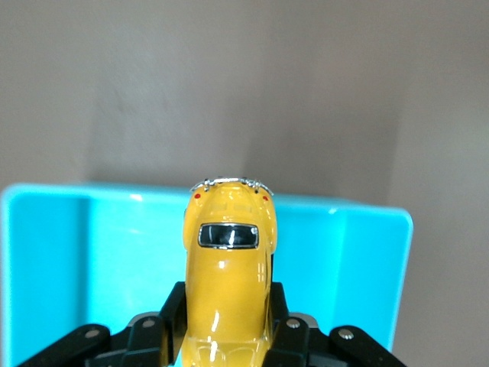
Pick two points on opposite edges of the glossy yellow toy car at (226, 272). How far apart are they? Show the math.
Real size ≈ 4.1 cm
Opposite edges: (187, 272), (271, 273)
Size in the image = √((271 - 187)² + (273 - 272)²) = 84 px
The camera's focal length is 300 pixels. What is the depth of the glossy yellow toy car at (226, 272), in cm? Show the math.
Depth = focal length · real size / size in the image = 300 · 4.1 / 84 = 14.6 cm
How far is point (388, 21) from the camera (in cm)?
32.7
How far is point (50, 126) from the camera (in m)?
0.30
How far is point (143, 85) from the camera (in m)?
0.30
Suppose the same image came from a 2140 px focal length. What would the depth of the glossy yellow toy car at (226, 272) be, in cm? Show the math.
Depth = focal length · real size / size in the image = 2140 · 4.1 / 84 = 104.5 cm
